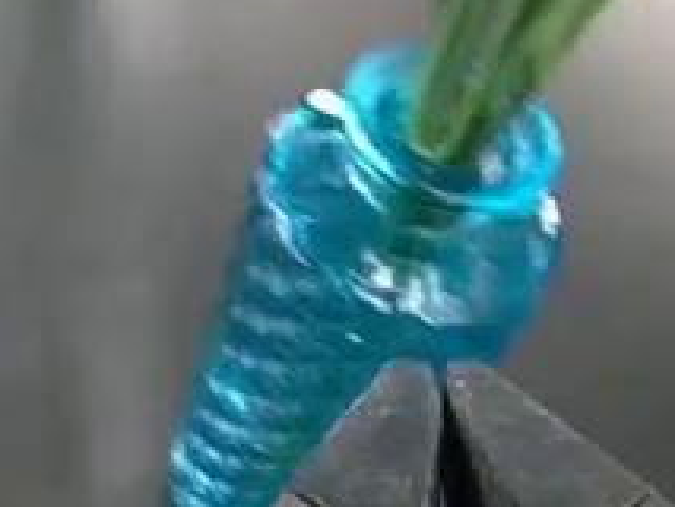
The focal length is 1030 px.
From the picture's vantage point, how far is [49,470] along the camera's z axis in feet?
0.818

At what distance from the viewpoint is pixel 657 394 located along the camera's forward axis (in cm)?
31.2

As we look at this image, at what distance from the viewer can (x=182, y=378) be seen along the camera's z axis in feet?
0.896

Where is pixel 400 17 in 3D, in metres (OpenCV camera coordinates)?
(0.024, -0.089, 0.386)

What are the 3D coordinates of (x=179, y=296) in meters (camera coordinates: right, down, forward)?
(-0.044, 0.012, 0.288)

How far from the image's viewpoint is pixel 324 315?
16.5cm

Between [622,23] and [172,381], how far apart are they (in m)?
0.255

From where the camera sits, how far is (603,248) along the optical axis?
0.342 meters

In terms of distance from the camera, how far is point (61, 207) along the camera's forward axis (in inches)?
11.62

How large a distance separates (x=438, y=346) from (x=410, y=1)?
10.06 inches

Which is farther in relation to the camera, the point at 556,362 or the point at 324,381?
the point at 556,362

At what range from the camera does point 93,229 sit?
0.962 feet

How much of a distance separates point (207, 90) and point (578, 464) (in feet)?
0.900

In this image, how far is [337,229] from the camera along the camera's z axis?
158mm

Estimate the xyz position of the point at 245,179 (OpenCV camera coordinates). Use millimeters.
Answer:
(-28, -23, 319)

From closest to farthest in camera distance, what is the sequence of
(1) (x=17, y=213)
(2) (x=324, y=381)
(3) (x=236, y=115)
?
1. (2) (x=324, y=381)
2. (1) (x=17, y=213)
3. (3) (x=236, y=115)

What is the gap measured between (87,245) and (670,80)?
244mm

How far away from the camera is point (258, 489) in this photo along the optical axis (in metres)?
0.210

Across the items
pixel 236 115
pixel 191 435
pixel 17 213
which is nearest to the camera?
pixel 191 435

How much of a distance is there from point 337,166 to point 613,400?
179mm

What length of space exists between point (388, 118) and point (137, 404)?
13.7 centimetres

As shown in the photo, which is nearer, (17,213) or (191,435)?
(191,435)
